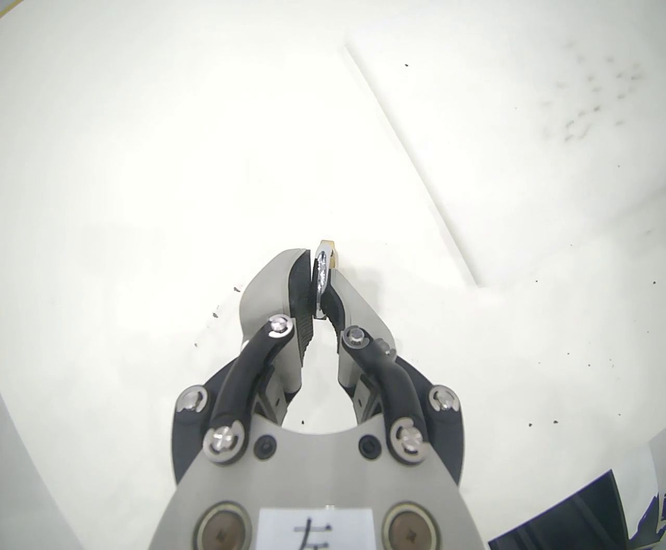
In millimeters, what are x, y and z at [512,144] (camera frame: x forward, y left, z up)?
(166, -133, 91)

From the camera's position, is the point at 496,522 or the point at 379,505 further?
the point at 496,522

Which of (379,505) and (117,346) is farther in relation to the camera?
(117,346)

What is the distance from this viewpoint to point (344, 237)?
17.2 centimetres

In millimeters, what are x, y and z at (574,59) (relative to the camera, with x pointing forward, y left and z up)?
(163, -192, 165)

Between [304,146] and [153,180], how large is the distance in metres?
0.11

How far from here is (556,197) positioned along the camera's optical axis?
166mm

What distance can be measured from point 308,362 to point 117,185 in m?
0.19

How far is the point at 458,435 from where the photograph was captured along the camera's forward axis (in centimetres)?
6.8

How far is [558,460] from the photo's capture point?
0.17 meters

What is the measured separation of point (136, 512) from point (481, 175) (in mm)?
369

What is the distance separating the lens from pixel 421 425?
0.07 metres

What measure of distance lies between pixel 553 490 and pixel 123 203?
0.40m

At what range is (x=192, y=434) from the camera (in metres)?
0.07

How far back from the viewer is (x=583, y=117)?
16.3 cm

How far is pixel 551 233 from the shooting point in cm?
16.7

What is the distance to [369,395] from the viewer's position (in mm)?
75

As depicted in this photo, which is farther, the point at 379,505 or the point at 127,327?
the point at 127,327

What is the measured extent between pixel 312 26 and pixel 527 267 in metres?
0.23

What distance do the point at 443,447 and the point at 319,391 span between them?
0.395 ft

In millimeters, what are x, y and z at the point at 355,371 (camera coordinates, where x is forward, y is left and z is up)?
(76, -10, -29)
